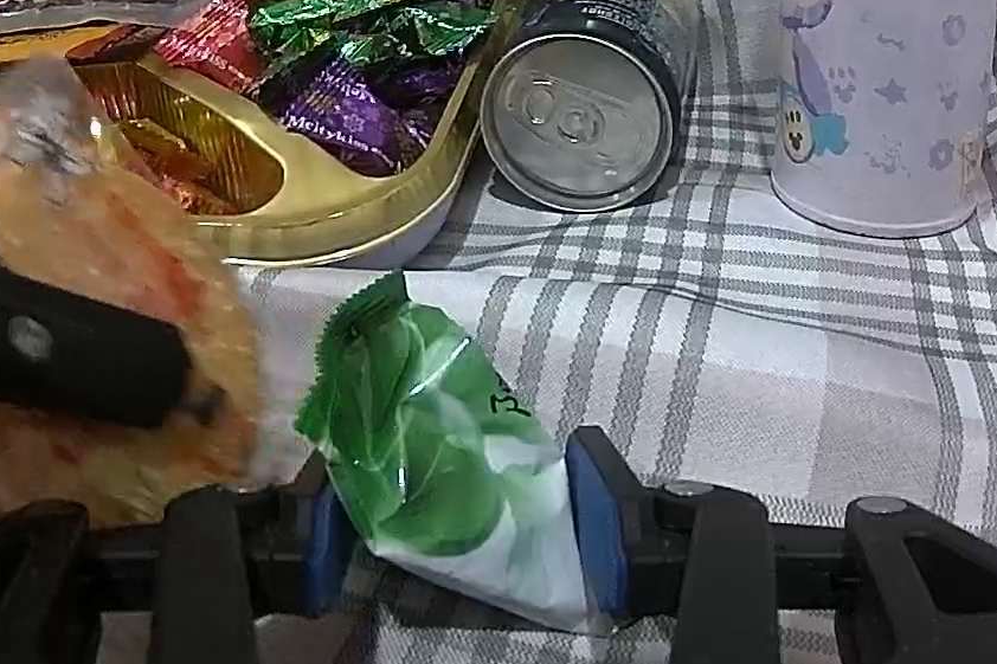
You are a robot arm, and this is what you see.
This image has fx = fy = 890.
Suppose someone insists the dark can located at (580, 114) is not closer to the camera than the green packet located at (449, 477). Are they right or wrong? Right.
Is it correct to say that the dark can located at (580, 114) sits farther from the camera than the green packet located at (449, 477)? Yes.
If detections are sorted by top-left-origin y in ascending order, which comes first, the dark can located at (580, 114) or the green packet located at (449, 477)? The dark can.
